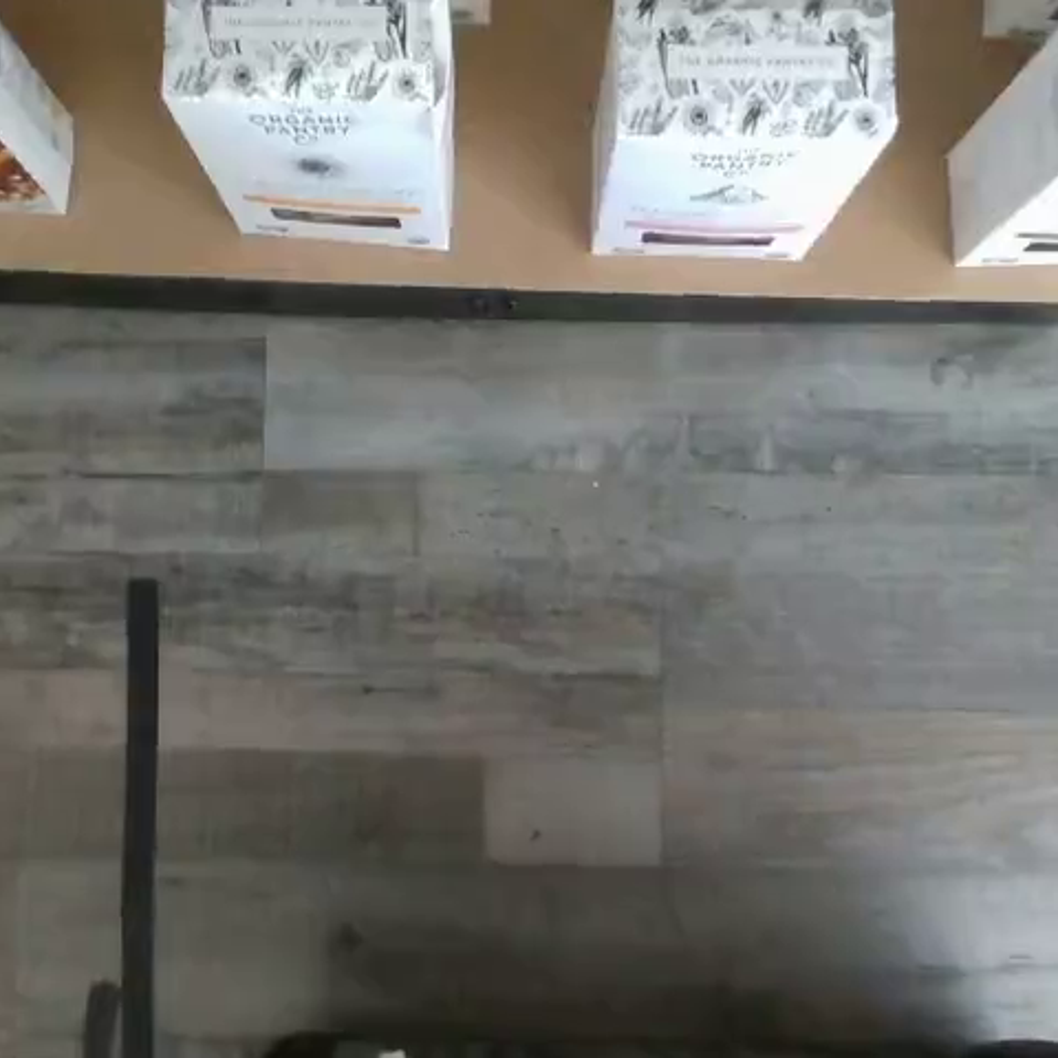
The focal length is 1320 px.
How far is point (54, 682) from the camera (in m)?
0.81
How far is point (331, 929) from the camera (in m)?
0.80
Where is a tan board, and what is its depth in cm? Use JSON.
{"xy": [146, 219], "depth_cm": 76.3}
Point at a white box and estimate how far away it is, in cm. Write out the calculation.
Position in the image: (311, 104)
Edges: (179, 124), (450, 124)
Size in the image = 450 - 179 = 271 px
Actual size: about 12.3 cm
Distance from the camera = focal length * actual size / size in the image = 1320 * 12.3 / 271 = 59.9 cm
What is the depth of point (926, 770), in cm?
80.0
